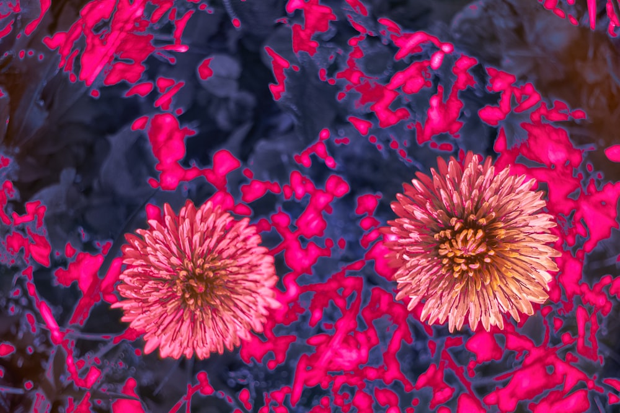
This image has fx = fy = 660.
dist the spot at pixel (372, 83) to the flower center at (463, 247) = 4.4 centimetres
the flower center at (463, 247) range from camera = 15.1 centimetres
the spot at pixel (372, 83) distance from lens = 15.7 centimetres
